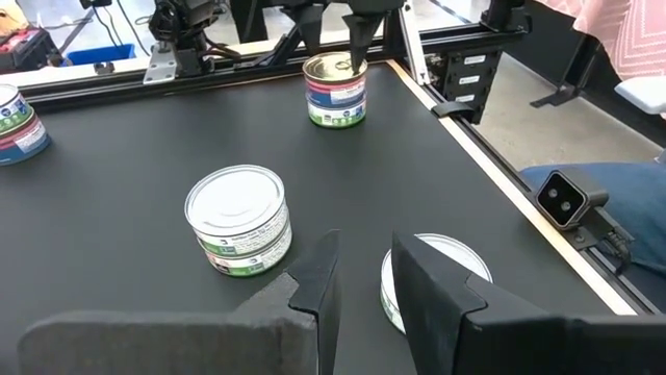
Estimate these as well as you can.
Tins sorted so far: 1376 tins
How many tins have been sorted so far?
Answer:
So far, 1376 tins have been sorted.
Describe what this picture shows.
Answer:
Open black gripper jaws reach over a dark tabletop with several labelled tins on it, while another robot arm's gripper hovers over a tin at the far edge.
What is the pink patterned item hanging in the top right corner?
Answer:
A piece of pink fabric
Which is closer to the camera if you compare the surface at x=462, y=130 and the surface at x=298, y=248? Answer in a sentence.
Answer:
I'd say the surface at x=298, y=248.
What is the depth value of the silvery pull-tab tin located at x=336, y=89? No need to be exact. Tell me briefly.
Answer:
Depth: 0.43 metres.
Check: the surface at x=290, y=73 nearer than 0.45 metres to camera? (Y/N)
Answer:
N
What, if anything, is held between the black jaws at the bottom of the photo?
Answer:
Nothing is held between the jaws, which are open.
